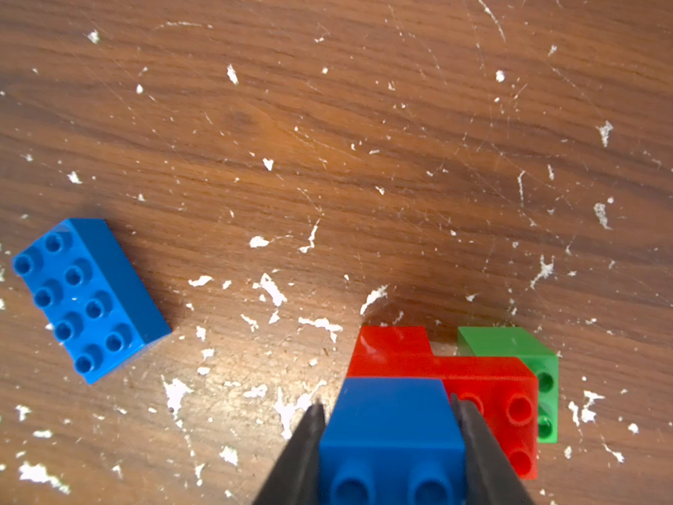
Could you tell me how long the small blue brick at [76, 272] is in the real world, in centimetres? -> ~6.4 cm
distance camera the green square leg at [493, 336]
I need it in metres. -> ~0.156 m
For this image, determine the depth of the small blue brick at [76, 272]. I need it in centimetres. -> ~15.5 cm
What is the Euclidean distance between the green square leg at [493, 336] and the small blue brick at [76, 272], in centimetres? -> ~19.1 cm
